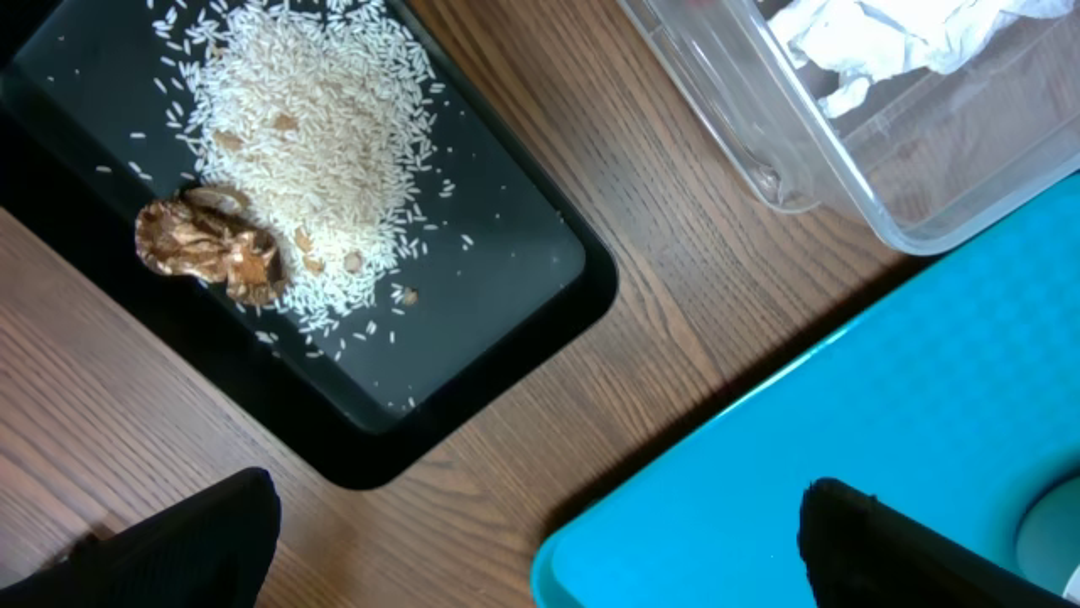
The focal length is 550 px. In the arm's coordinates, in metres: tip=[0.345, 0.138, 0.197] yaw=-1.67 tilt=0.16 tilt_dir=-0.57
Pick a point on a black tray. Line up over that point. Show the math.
Black tray: pixel (515, 294)
Going straight down, the gripper lands at: (514, 250)
Offset right in the image ≈ 0.000 m
Offset up in the image ≈ -0.024 m
Image right, in the arm's axes = (cos(yaw), sin(yaw)) = (cos(-1.67), sin(-1.67)) = (-0.099, -0.995)
Image up, in the arm's axes = (-sin(yaw), cos(yaw)) = (0.995, -0.099)
Move = offset right · image right + offset up · image up = 0.000 · (-0.099, -0.995) + (-0.024) · (0.995, -0.099) = (-0.024, 0.002) m
New position = tip + move = (0.345, 0.138) + (-0.024, 0.002) = (0.321, 0.140) m
Distance to move = √((-0.024)² + 0.002²) = 0.024 m
Lined up before the move (within 0.02 m)? 0.024 ≥ 0.02, so no
